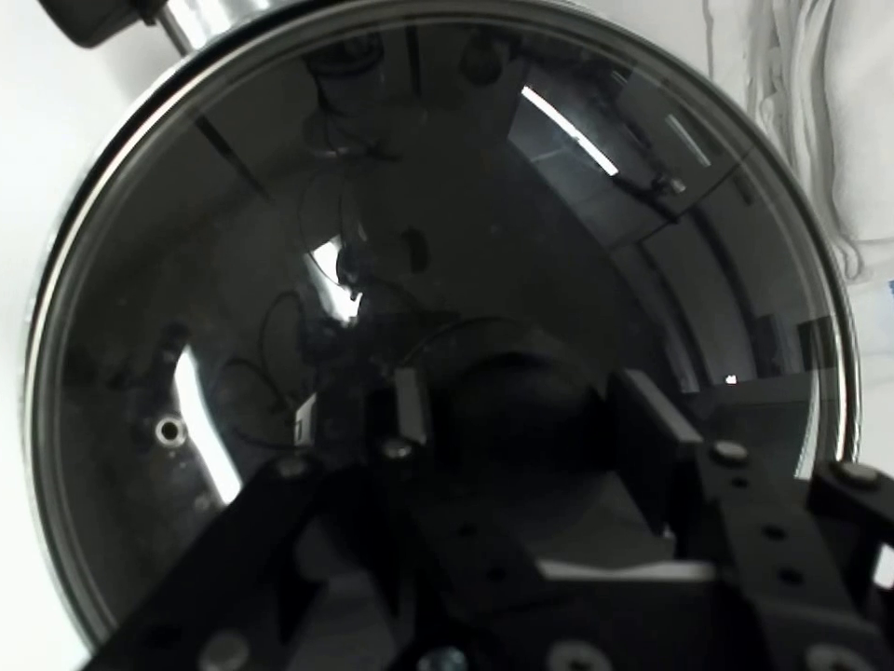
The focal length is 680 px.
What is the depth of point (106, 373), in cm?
19.8
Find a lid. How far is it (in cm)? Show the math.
Location: (440, 187)
Edge pixels: (30, 347), (817, 231)
Span in pixels = sqrt((817 - 30)^2 + (347 - 231)^2) = 796 px
True span: about 23.5 cm
Distance from the camera = focal length * true span / span in pixels = 680 * 23.5 / 796 = 20.1 cm
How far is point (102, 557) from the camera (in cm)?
19.6
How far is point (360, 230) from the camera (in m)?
0.201
